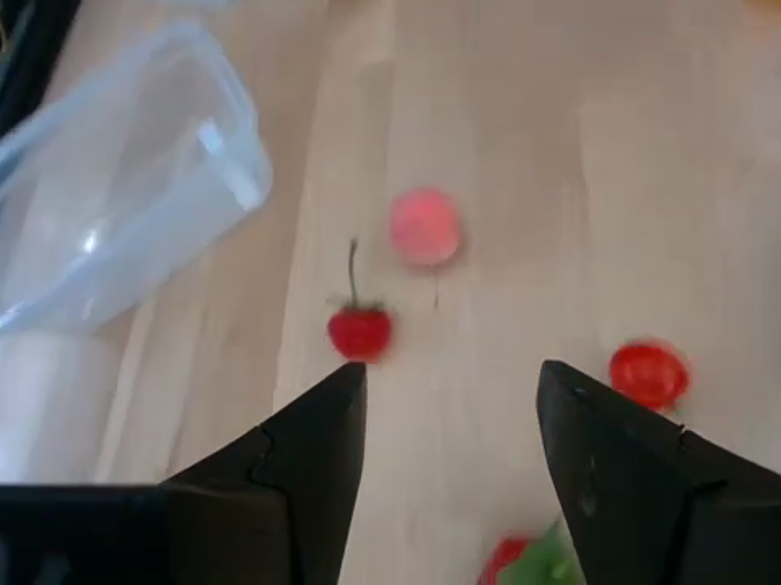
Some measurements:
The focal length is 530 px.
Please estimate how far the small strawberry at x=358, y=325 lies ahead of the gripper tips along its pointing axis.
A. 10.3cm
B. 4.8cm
A. 10.3cm
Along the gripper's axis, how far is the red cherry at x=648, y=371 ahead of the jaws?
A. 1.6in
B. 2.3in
B. 2.3in
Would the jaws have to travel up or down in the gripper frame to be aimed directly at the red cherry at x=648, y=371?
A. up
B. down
B. down
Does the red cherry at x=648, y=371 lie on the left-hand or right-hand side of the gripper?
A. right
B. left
A. right
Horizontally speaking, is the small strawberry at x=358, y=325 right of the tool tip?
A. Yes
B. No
B. No
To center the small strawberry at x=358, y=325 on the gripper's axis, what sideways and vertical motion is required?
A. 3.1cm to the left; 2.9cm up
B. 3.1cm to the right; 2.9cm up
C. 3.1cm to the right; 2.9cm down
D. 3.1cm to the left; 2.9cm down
D. 3.1cm to the left; 2.9cm down
